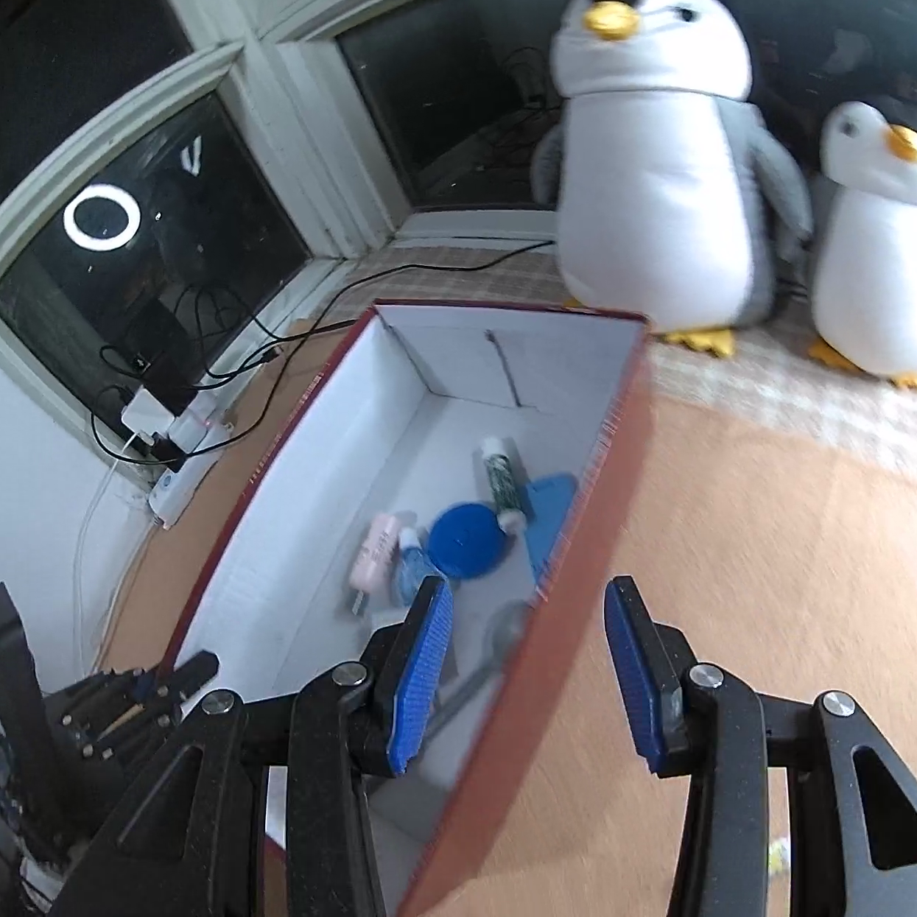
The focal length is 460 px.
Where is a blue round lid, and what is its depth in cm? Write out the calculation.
Position in the image: (465, 546)
Opposite edges: (430, 560), (498, 525)
Size in pixels = sqrt((498 - 430)^2 + (560 - 525)^2) = 76 px
True size: about 4.8 cm
Depth = focal length * true size / size in pixels = 460 * 4.8 / 76 = 29.1 cm
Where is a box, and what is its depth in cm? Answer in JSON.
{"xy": [387, 429], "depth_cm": 33.4}
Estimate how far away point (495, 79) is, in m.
0.584
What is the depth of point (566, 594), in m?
0.184
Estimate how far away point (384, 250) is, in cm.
54.7
